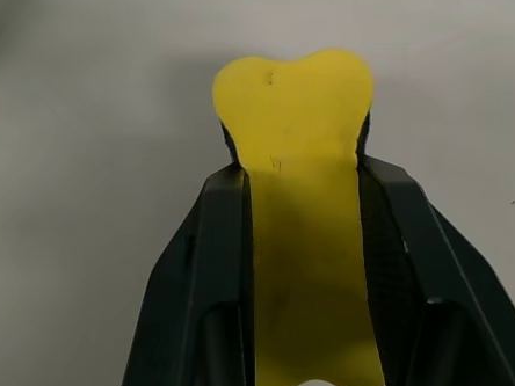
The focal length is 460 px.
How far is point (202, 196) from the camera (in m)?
0.080
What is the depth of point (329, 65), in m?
0.100
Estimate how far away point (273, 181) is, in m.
0.092
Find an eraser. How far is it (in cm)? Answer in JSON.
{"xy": [297, 205], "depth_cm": 9.1}
